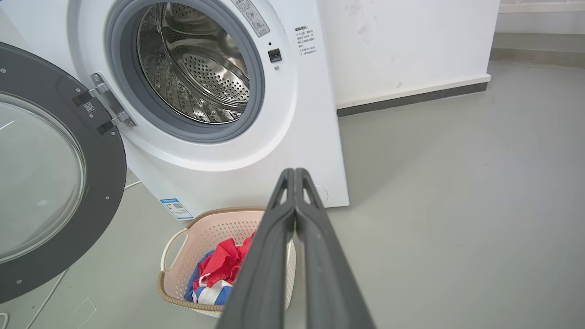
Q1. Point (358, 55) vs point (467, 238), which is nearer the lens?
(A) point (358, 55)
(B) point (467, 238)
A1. (B) point (467, 238)

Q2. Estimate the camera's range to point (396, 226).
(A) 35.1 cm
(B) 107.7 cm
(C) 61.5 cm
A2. (C) 61.5 cm

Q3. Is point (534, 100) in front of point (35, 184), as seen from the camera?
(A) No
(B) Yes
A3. (A) No

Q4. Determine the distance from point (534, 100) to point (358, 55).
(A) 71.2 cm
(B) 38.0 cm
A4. (A) 71.2 cm

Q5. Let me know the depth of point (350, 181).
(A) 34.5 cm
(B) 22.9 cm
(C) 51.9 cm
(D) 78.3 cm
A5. (D) 78.3 cm

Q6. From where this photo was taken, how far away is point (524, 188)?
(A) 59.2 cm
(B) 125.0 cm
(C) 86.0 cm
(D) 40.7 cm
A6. (A) 59.2 cm

